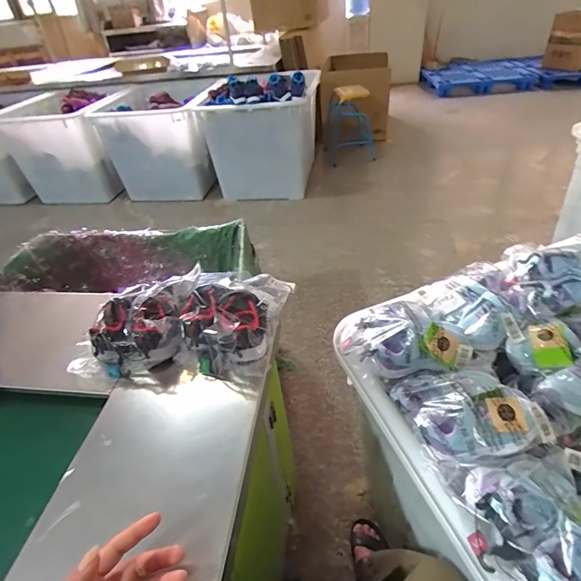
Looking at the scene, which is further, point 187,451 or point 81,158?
point 81,158

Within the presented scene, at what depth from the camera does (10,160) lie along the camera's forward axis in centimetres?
229.8

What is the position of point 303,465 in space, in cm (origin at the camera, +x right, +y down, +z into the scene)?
(4.1, 54.8, 117.5)

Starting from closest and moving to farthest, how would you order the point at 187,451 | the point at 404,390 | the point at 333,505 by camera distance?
the point at 187,451 < the point at 404,390 < the point at 333,505

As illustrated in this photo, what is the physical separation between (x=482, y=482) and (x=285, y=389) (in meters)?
0.998

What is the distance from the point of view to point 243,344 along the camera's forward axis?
57.8 centimetres

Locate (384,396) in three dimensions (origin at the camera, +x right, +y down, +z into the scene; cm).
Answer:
(15.5, 17.5, 61.8)

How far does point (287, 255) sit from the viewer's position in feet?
6.884

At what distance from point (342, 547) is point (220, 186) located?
2364 mm

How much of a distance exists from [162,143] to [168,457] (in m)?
2.300

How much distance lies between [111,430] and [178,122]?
2.271 meters

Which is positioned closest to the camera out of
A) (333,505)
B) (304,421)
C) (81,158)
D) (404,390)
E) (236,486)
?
(236,486)

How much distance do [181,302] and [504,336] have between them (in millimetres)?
571

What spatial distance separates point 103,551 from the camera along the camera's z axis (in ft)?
1.230

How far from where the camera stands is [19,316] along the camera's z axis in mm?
818

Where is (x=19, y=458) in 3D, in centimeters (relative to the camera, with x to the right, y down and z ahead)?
(-40.9, 25.4, 56.7)

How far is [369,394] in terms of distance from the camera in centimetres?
63.2

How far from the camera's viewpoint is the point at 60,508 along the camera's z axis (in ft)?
1.536

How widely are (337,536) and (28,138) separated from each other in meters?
2.506

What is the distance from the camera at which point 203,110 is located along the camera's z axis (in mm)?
2352

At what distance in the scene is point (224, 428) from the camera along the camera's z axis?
0.535m

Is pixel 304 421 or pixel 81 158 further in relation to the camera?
pixel 81 158

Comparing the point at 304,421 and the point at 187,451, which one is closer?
the point at 187,451
